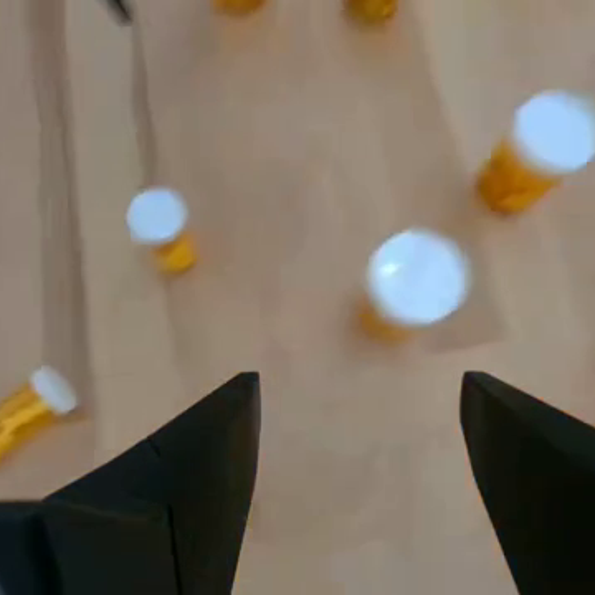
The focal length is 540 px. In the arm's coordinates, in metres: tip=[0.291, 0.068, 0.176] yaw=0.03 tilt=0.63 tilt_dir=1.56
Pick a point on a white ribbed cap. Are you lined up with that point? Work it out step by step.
White ribbed cap: at (157, 214)
Where the gripper would land if lowered straight down: (316, 425)
Offset right in the image: about -0.077 m
Offset up in the image: about 0.094 m
Image right, in the arm's axes = (cos(yaw), sin(yaw)) = (cos(0.03), sin(0.03)) = (1.000, 0.030)
Image up, in the arm's axes = (-sin(yaw), cos(yaw)) = (-0.030, 1.000)
Move = offset right * image right + offset up * image up = -0.077 * (1.000, 0.030) + 0.094 * (-0.030, 1.000) = (-0.080, 0.092) m
Target = tip + move = (0.291, 0.068) + (-0.080, 0.092) = (0.211, 0.160) m
Distance to move = sqrt((-0.080)^2 + 0.092^2) = 0.122 m
Lined up (within 0.02 m)? 0.122 >= 0.02, so no
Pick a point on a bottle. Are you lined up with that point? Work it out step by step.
Bottle: at (43, 399)
Where the gripper would land if lowered straight down: (316, 425)
Offset right in the image: about -0.136 m
Offset up in the image: about 0.010 m
Image right, in the arm's axes = (cos(yaw), sin(yaw)) = (cos(0.03), sin(0.03)) = (1.000, 0.030)
Image up, in the arm's axes = (-sin(yaw), cos(yaw)) = (-0.030, 1.000)
Move = offset right * image right + offset up * image up = -0.136 * (1.000, 0.030) + 0.010 * (-0.030, 1.000) = (-0.136, 0.006) m
Target = tip + move = (0.291, 0.068) + (-0.136, 0.006) = (0.155, 0.074) m
Distance to move = sqrt((-0.136)^2 + 0.006^2) = 0.136 m
Lined up (within 0.02 m)? 0.136 >= 0.02, so no
